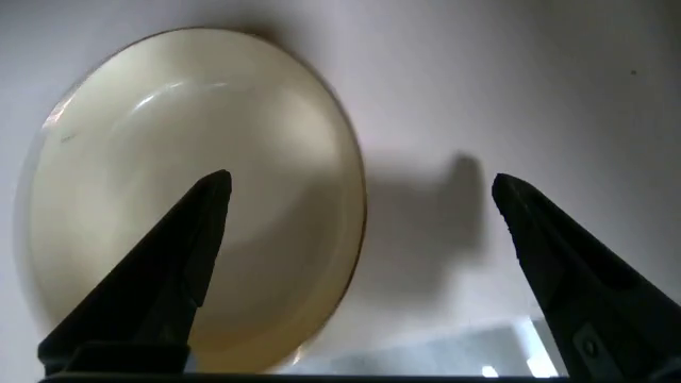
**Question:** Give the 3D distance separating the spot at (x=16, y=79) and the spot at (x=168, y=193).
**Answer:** 5.6 inches

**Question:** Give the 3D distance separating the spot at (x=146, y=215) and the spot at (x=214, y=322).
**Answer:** 2.7 inches

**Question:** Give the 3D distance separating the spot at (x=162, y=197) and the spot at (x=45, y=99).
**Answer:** 4.3 inches

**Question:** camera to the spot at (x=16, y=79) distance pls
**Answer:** 8.7 inches

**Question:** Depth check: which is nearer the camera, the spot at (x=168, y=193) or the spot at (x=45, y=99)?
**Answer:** the spot at (x=168, y=193)

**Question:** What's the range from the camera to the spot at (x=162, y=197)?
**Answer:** 7.2 inches

